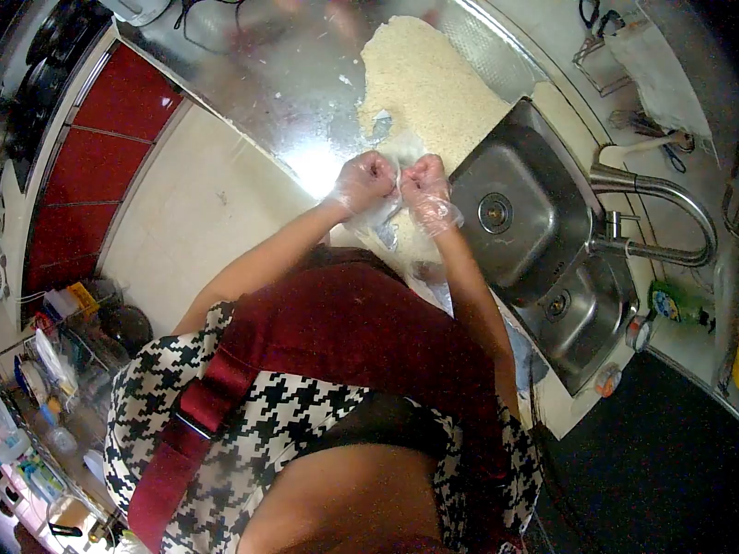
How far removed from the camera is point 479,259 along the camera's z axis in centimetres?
74.0

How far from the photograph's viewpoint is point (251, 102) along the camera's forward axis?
44.9cm

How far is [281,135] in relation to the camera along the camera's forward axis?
469 millimetres

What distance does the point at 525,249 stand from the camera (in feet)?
2.40

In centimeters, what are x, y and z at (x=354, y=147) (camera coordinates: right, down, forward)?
(-2.3, -23.1, 47.3)

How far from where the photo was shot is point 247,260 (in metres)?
0.34

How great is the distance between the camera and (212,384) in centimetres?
16.0

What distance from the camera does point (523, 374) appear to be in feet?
1.92

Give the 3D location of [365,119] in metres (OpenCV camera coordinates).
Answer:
(-0.002, -0.288, 0.464)

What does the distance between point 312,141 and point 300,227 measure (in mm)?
215

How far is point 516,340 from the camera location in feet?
1.86

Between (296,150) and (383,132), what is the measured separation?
6.41 inches

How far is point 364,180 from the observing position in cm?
38.2

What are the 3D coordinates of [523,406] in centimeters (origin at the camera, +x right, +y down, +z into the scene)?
(40.4, 33.2, 60.4)
